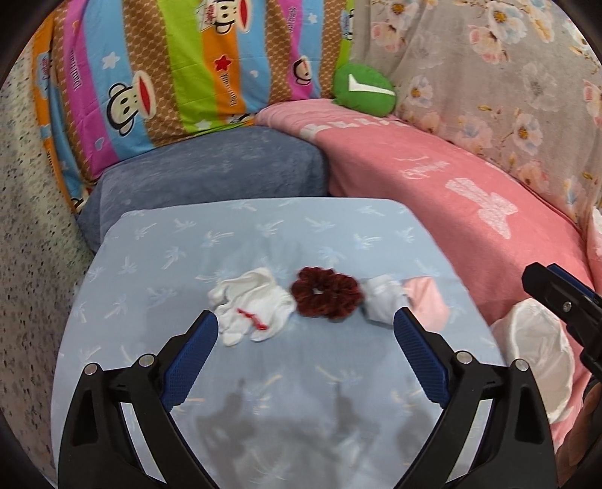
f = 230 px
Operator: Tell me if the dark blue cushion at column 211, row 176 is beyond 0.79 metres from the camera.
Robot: Nope
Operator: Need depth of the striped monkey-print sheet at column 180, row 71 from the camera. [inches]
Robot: 20.5 inches
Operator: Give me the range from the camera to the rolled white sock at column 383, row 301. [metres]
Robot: 0.260 metres
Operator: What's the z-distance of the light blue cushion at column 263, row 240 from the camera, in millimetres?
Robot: 368 millimetres
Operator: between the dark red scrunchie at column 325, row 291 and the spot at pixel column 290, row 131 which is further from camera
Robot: The spot at pixel column 290, row 131
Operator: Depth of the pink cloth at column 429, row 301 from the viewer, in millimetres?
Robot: 287 millimetres
